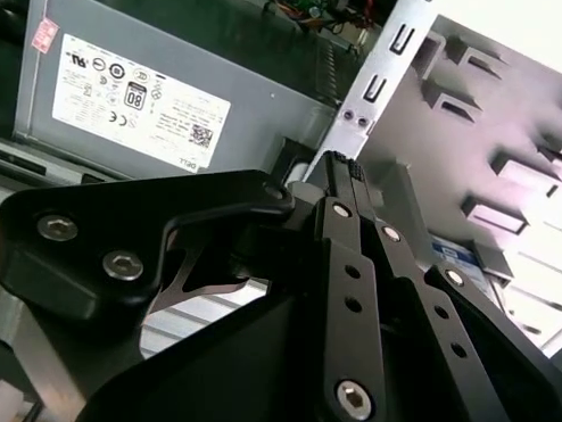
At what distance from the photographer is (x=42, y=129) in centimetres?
22.3

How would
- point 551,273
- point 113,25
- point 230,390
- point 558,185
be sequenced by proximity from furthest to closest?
point 551,273
point 558,185
point 113,25
point 230,390

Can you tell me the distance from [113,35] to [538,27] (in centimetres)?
29.7

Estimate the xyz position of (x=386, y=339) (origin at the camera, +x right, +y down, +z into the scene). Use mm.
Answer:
(22, 26, 91)

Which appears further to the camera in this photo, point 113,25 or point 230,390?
point 113,25

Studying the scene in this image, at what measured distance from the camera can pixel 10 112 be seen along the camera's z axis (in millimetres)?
260

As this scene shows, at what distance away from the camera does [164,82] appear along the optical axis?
0.678 ft

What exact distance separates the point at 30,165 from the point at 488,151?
1.086 feet

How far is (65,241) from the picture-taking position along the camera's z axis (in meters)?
0.076

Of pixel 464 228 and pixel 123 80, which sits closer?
pixel 123 80

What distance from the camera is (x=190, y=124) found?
0.709 feet

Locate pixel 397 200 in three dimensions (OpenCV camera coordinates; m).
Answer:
(0.090, -0.008, 0.344)

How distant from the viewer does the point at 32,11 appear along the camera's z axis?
0.638 ft

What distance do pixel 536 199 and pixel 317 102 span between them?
11.03 inches

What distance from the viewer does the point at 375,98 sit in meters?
0.187

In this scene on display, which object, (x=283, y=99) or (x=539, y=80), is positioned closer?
(x=283, y=99)

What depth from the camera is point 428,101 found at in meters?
0.343

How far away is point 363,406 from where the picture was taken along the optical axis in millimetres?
64

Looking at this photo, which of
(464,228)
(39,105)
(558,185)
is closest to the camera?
(39,105)

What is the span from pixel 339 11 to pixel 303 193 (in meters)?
0.103

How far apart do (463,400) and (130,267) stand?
0.190 feet

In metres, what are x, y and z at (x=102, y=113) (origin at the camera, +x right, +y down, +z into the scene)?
(-0.084, -0.046, 0.217)

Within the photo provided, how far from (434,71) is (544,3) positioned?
8.8 cm
